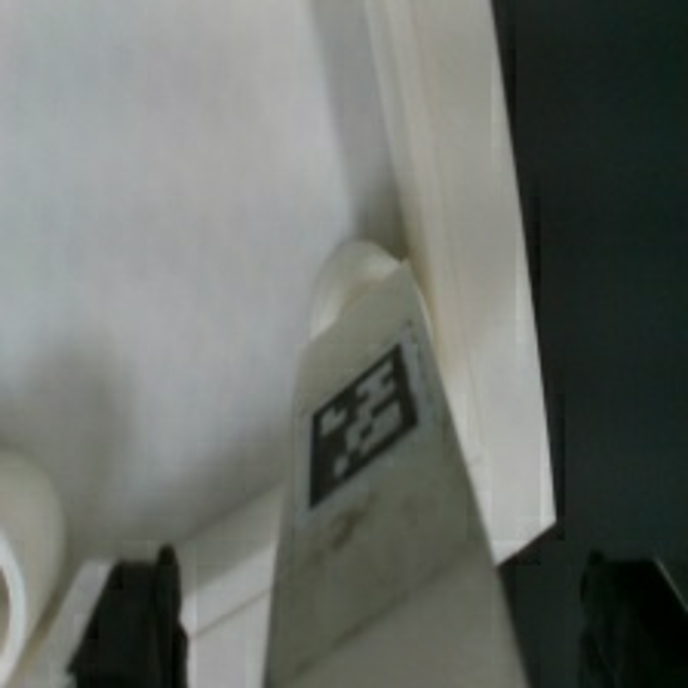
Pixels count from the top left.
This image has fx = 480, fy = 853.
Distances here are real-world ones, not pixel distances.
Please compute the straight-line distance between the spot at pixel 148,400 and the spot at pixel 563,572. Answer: 15.1 centimetres.
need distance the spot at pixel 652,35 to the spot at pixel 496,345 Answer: 8.9 centimetres.
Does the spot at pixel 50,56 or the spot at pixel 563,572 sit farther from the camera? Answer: The spot at pixel 563,572.
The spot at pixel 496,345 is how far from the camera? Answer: 13.8 centimetres.
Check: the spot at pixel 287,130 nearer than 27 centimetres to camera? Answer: Yes.
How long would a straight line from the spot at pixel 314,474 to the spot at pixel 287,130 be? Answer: 8.3 centimetres.
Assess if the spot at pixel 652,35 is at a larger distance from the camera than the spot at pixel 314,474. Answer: Yes.
